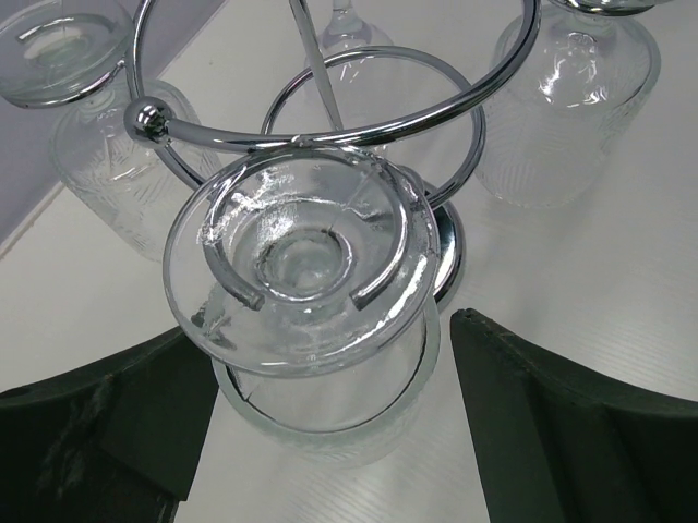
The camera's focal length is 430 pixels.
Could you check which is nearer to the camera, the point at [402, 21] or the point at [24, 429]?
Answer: I'd say the point at [24, 429].
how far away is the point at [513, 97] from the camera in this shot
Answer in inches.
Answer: I'd estimate 7.3 inches.
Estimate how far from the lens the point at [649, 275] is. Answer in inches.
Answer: Roughly 12.7 inches.
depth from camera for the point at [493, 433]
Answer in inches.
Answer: Roughly 4.4 inches.
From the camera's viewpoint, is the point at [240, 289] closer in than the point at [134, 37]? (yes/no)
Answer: Yes
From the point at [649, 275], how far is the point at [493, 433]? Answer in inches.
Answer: Best guess: 11.3 inches.
